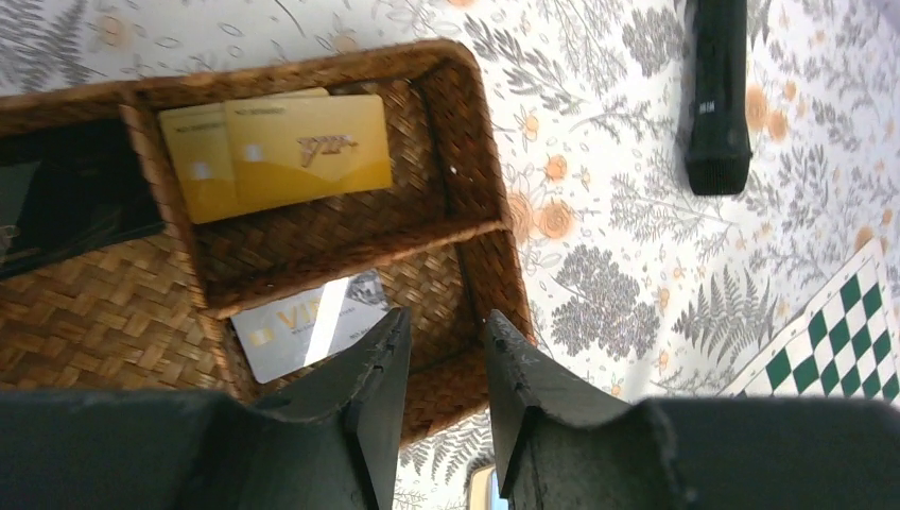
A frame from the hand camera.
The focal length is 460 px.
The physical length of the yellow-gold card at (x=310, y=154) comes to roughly eight centimetres.
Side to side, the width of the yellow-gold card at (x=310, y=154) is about six centimetres.
